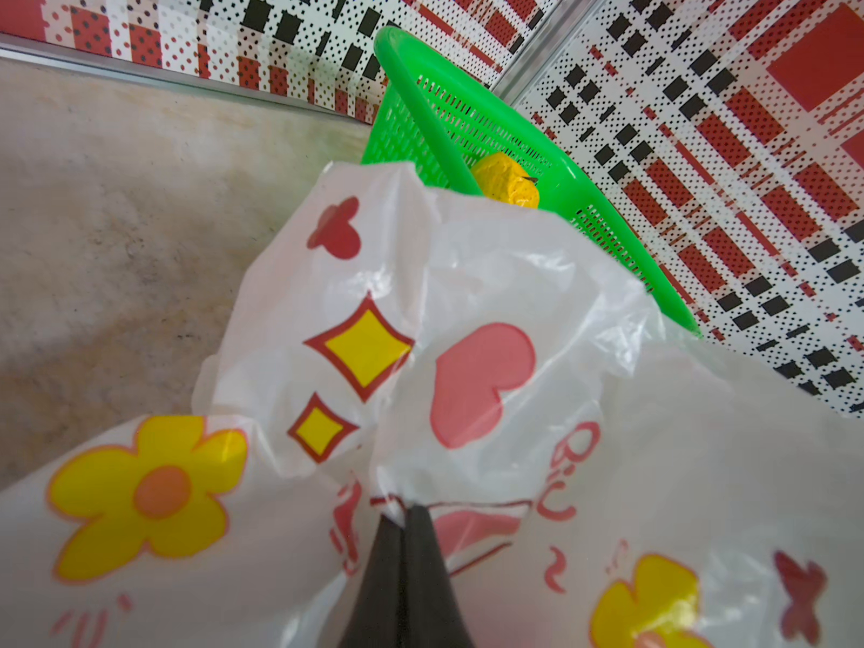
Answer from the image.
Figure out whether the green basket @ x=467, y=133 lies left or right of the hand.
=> That's right.
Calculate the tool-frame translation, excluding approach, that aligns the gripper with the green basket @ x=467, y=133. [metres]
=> Go 0.065 metres to the right and 0.080 metres up.
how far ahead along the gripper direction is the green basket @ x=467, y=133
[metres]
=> The green basket @ x=467, y=133: 0.334 metres.
